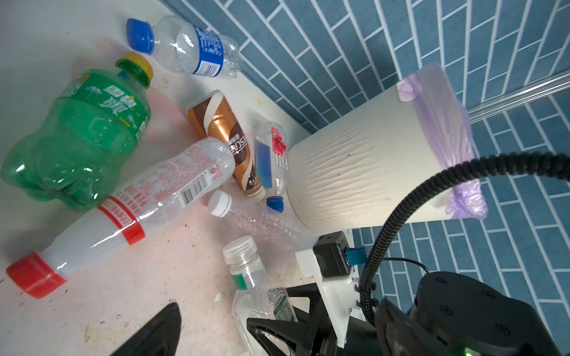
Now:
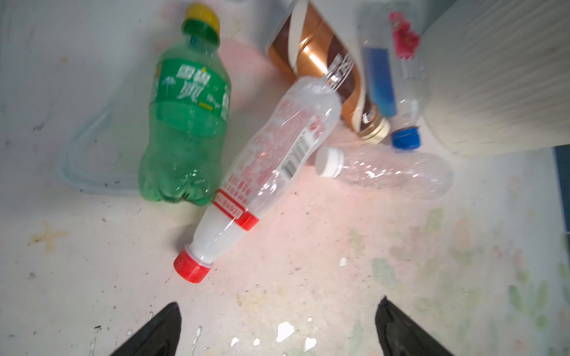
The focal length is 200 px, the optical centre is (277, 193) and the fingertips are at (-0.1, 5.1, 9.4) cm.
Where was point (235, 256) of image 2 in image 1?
[98, 278]
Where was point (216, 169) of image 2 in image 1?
[113, 177]
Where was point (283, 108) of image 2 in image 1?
[191, 151]
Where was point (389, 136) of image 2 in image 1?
[265, 199]
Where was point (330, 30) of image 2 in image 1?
[235, 118]
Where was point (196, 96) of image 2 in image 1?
[118, 111]
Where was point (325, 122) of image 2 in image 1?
[222, 171]
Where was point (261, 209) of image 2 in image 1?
[150, 226]
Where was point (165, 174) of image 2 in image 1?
[51, 161]
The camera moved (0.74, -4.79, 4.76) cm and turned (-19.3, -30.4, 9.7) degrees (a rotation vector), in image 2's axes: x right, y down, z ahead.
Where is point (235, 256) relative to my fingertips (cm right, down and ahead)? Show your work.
In image 1: (98, 278)
Lens distortion: small
Corrected for the turn = (98, 278) rotated by (19.3, 30.4, -9.7) degrees = (250, 208)
Shift in y = 208 - 256 = -48 px
Pixels from centre = 208 - 193 = 15 px
Depth = (focal length · move down - pixels from centre · move ahead) / shift = (200 · (-4.79) - 15 · 4.76) / (-48) = (-958 - 71.4) / (-48) = -1029.4 / (-48) = 21.4 cm
Right of the camera ≈ -4.5 cm
Down from the camera ≈ 6.3 cm
From the fingertips = (right, down, depth) - fingertips = (-4.5, 6.3, 21.4) - (-0.1, 5.1, 9.4) = (-4.4, 1.2, 12.0) cm
Between the fingers? no
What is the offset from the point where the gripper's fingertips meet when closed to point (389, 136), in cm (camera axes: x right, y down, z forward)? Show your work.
In image 1: (265, 199)
Lens distortion: small, but non-square pixels can throw off triangulation
Depth ≈ 26.2 cm
Right of the camera ≈ 14.8 cm
Down from the camera ≈ -7.1 cm
From the fingertips = (right, down, depth) - fingertips = (14.8, -7.1, 26.2) - (-0.1, 5.1, 9.4) = (14.9, -12.2, 16.8) cm
Between the fingers? no
